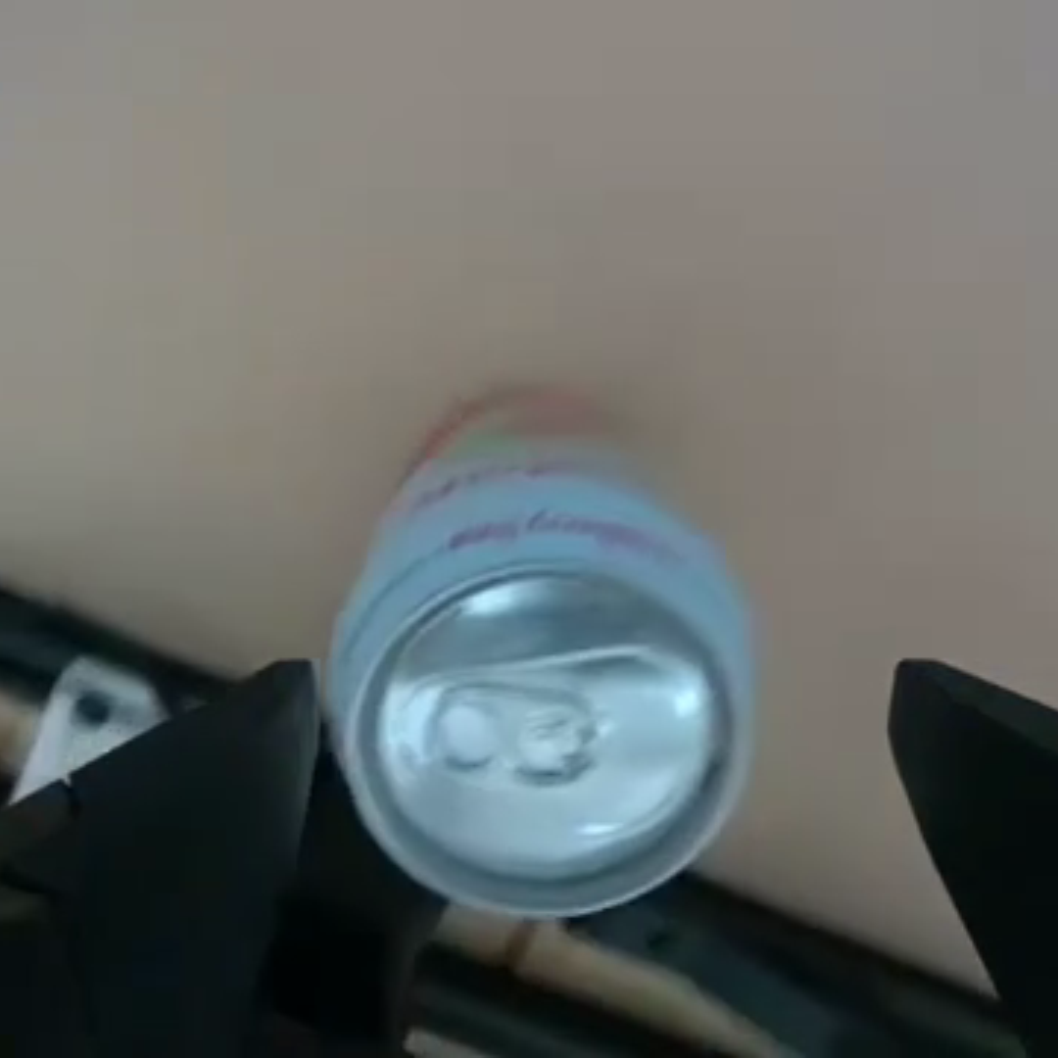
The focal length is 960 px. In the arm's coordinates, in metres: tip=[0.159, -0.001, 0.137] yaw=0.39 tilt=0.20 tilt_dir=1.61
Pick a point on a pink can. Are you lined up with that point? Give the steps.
Pink can: at (533, 697)
Going straight down, the gripper lands at: (573, 635)
Gap right in the image ≈ -0.006 m
Gap up in the image ≈ -0.009 m
Image right, in the arm's axes = (cos(yaw), sin(yaw)) = (cos(0.39), sin(0.39)) = (0.925, 0.380)
Image up, in the arm's axes = (-sin(yaw), cos(yaw)) = (-0.380, 0.925)
Move = gap right × image right + gap up × image up = -0.006 × (0.925, 0.380) + (-0.009) × (-0.380, 0.925) = (-0.002, -0.011) m
Goal = tip + move = (0.159, -0.001) + (-0.002, -0.011) = (0.157, -0.012) m
Length of the move = √((-0.002)² + (-0.011)²) = 0.011 m
Lined up (within 0.02 m)? 0.011 < 0.02, so yes
